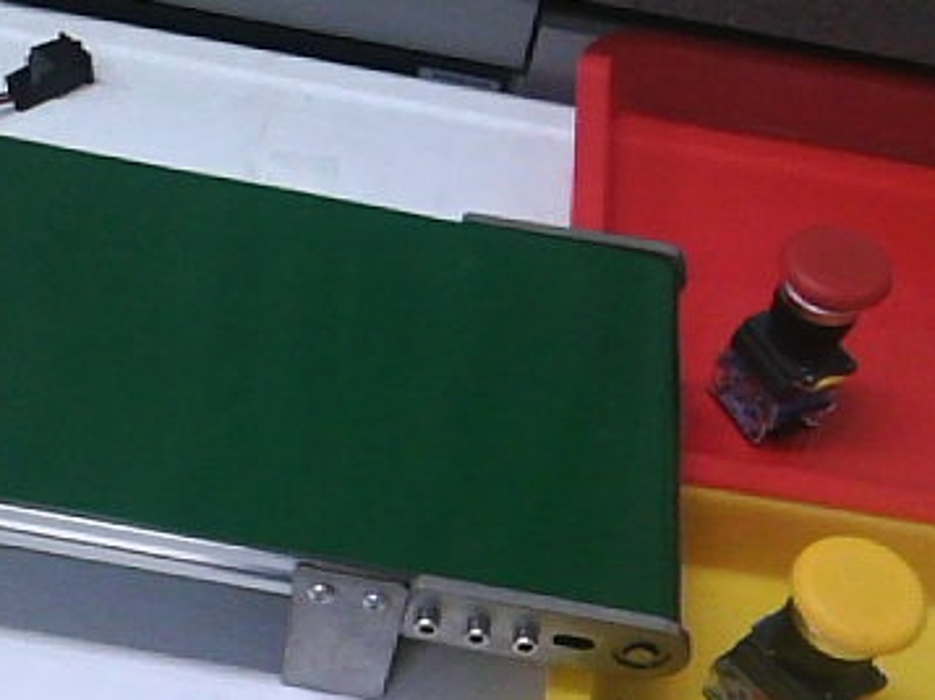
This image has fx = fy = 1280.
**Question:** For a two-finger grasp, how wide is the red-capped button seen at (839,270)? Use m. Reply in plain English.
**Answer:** The red-capped button seen at (839,270) is approximately 0.035 metres in width.

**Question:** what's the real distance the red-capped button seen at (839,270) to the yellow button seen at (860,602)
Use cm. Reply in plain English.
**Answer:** The vector from the red-capped button seen at (839,270) to the yellow button seen at (860,602) has a length of 13.2 centimetres.

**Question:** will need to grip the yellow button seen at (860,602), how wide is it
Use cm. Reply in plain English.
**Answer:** The width across the yellow button seen at (860,602) works out to 3.6 centimetres.

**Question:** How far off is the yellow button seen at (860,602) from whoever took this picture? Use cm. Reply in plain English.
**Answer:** The estimated depth of the yellow button seen at (860,602) from the camera is 36.0 centimetres.

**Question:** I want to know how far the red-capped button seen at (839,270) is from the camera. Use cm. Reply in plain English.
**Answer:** From the viewpoint of this photo, the red-capped button seen at (839,270) is 43.4 centimetres away.

